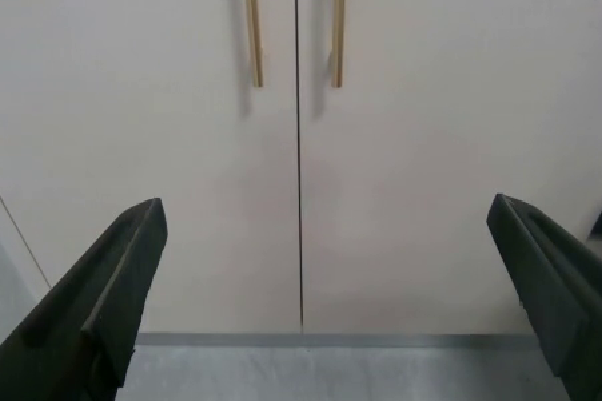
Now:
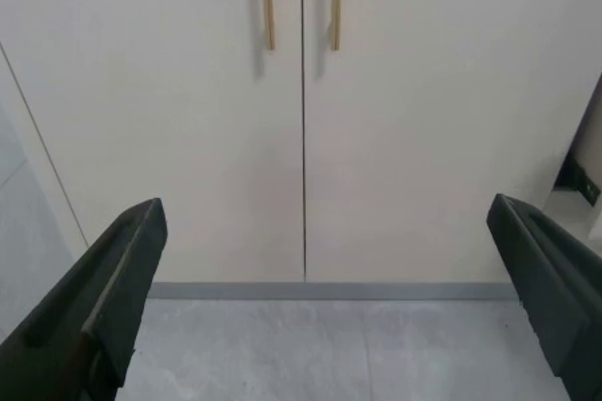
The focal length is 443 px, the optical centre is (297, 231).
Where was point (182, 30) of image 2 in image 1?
[151, 61]
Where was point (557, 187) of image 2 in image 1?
[593, 235]
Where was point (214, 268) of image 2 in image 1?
[199, 318]
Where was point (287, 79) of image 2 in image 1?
[279, 118]
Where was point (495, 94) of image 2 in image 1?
[528, 134]
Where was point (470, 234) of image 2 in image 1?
[490, 285]
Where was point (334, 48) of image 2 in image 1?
[336, 85]
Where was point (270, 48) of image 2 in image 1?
[258, 84]
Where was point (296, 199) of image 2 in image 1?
[292, 248]
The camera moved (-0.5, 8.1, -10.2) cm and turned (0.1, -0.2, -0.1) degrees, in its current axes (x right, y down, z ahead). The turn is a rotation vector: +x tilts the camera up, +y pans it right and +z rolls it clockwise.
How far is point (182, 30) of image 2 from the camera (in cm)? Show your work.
Match in image 1: (151, 61)
Lens distortion: small
Corrected for the turn = (151, 61) rotated by (-0.1, 0.2, 0.1) degrees = (153, 62)
Disparity in y = 62 - 30 = 32 px
Pixels from centre = 62 - 231 = -169 px
Depth = (focal length × move down - pixels from centre × move ahead) / disparity = (443 × 8.1 - (-169) × (-10.2)) / 32 = (3588.3 - 1723.8) / 32 = 1864.5 / 32 = 58.3 cm
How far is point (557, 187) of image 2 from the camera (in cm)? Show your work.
Match in image 1: (593, 235)
Lens distortion: small
Corrected for the turn = (593, 235) rotated by (-0.1, 0.2, 0.1) degrees = (595, 236)
Disparity in y = 236 - 187 = 49 px
Pixels from centre = 236 - 231 = 5 px
Depth = (focal length × move down - pixels from centre × move ahead) / disparity = (443 × 8.1 - 5 × (-10.2)) / 49 = (3588.3 - (-51)) / 49 = 3639.3 / 49 = 74.3 cm
